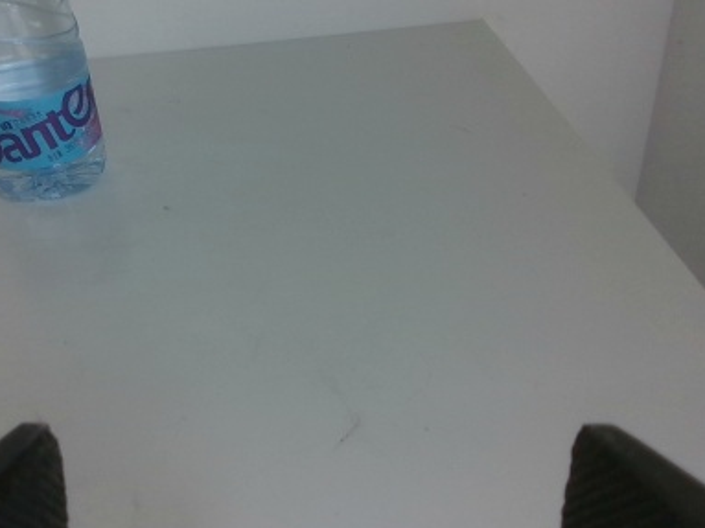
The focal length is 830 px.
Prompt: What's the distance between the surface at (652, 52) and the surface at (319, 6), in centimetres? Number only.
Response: 29.0

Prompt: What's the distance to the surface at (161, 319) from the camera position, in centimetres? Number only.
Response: 36.3

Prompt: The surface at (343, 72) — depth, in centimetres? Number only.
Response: 59.6

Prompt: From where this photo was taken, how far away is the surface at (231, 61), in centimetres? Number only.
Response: 61.7

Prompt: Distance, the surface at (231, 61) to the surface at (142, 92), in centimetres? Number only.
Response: 7.9

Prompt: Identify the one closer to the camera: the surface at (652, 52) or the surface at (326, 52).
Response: surface at (326, 52)

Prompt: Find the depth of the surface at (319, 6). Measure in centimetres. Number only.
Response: 63.6

